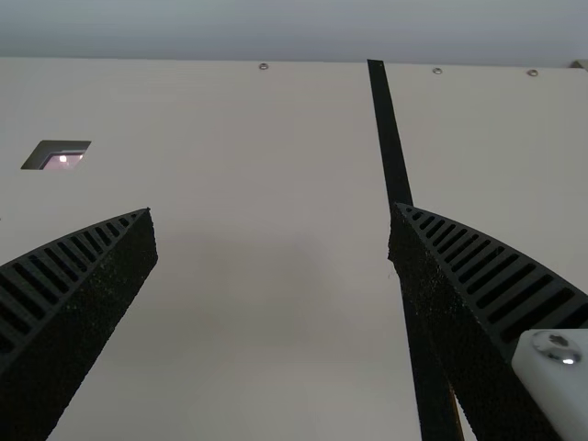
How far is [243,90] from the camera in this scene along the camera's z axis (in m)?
0.471

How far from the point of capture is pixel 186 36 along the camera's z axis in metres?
0.549

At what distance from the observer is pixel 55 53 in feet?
1.868

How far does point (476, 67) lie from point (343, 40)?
0.195 meters

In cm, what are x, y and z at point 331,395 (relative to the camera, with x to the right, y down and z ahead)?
(2.5, 12.0, 24.5)

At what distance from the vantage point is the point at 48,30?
55.0 centimetres

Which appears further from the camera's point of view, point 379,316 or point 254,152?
point 254,152

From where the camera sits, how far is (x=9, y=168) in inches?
14.97

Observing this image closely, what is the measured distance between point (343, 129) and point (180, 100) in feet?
0.684

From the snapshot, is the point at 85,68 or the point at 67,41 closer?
the point at 85,68

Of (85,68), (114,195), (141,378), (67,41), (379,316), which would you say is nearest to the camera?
(141,378)

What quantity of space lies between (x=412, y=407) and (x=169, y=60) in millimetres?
523

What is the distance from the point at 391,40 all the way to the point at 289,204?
1.132 ft

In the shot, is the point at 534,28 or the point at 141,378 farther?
the point at 534,28

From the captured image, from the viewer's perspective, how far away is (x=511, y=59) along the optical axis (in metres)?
0.536

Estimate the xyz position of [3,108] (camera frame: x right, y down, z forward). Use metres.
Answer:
(-0.362, -0.138, 0.444)

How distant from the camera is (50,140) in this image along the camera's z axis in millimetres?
411

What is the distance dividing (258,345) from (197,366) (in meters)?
0.045

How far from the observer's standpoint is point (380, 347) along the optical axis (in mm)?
266

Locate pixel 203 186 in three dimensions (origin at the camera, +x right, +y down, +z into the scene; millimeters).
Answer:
(-92, -34, 366)

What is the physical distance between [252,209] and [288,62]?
27.4 centimetres

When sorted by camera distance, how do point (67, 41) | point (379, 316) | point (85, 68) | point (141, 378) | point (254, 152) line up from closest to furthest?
point (141, 378) → point (379, 316) → point (254, 152) → point (85, 68) → point (67, 41)

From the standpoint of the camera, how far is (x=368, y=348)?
0.265 meters
